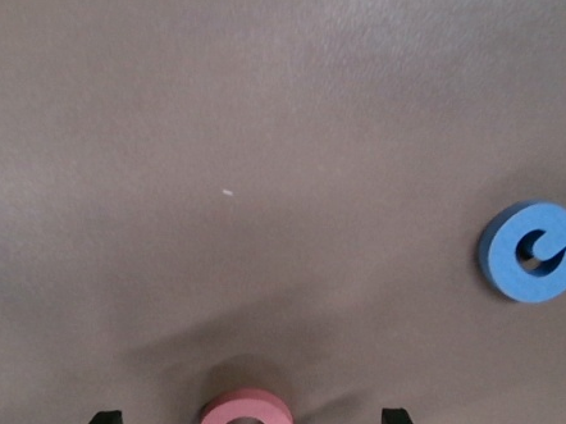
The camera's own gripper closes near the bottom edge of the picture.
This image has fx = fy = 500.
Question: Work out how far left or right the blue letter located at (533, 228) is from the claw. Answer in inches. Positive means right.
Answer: +3.5

